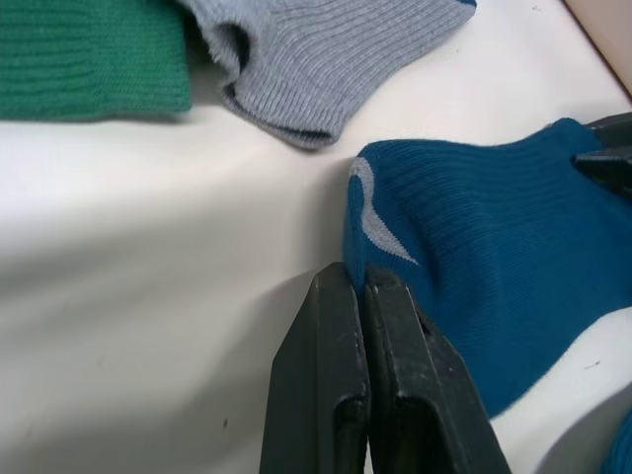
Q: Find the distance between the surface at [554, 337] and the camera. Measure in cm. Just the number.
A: 12.9
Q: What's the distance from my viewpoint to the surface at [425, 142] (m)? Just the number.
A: 0.122
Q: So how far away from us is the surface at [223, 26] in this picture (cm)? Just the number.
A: 9.5
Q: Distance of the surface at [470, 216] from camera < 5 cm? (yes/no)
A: No
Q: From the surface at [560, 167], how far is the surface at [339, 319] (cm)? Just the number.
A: 14.5
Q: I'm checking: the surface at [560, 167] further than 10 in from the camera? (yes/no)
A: No
